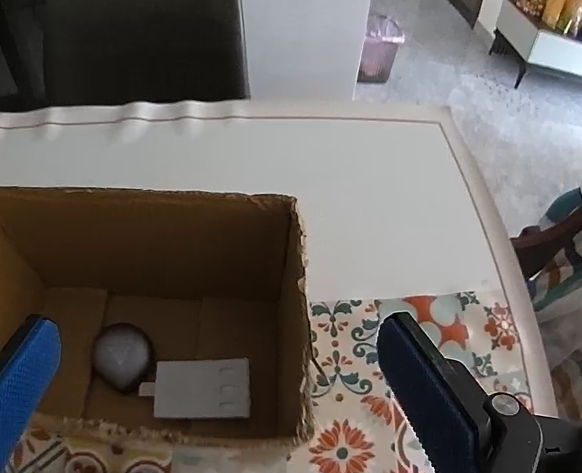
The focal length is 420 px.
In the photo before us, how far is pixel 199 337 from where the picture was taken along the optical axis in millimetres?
341

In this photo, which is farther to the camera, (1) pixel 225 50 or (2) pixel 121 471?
(1) pixel 225 50

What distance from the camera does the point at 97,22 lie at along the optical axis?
58.6 cm

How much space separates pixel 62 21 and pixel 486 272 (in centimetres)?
75.4

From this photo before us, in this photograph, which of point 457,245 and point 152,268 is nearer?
point 152,268

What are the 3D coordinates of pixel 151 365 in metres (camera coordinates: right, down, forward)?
(-0.111, 0.107, 0.315)

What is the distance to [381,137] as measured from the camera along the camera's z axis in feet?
1.723

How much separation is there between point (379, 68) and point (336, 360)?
1695mm

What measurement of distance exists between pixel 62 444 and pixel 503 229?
0.506 meters

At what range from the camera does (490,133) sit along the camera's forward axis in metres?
1.728

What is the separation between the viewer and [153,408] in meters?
0.302

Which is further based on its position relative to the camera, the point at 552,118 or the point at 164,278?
the point at 552,118

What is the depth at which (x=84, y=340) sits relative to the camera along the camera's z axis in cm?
32.3

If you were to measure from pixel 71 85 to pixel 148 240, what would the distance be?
538mm

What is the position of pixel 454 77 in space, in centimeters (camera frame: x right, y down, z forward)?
(89.7, -81.0, 196.8)

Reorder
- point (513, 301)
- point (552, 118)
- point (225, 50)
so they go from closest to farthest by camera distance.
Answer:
point (513, 301) < point (225, 50) < point (552, 118)

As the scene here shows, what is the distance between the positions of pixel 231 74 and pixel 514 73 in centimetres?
216.5

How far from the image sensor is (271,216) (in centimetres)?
26.2

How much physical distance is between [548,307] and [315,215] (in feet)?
1.006

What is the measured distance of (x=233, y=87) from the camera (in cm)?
66.3

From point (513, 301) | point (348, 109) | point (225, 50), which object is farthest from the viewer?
point (225, 50)

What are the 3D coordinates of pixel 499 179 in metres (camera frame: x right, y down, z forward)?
(0.875, -0.212, 1.560)

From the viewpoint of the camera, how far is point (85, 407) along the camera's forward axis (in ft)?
0.957
